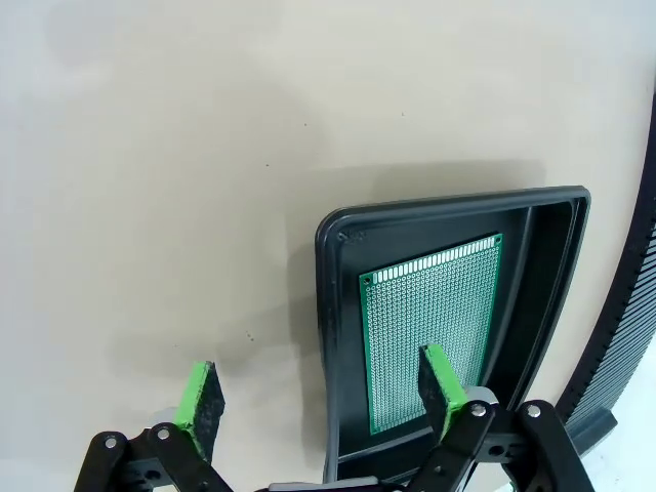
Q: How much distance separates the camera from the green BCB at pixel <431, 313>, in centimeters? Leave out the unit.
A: 17.4
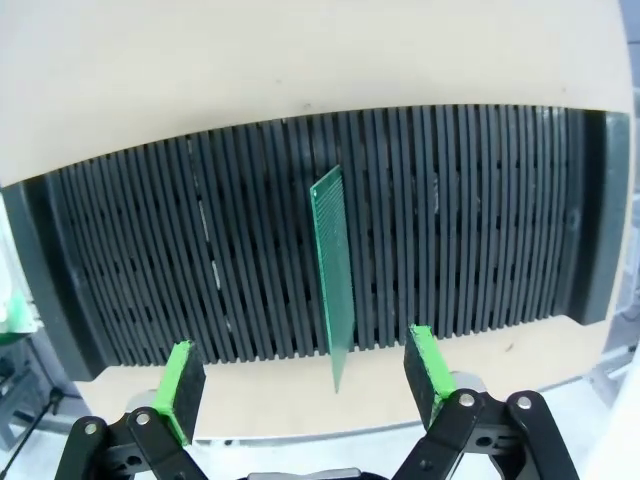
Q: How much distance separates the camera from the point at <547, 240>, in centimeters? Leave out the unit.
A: 25.0
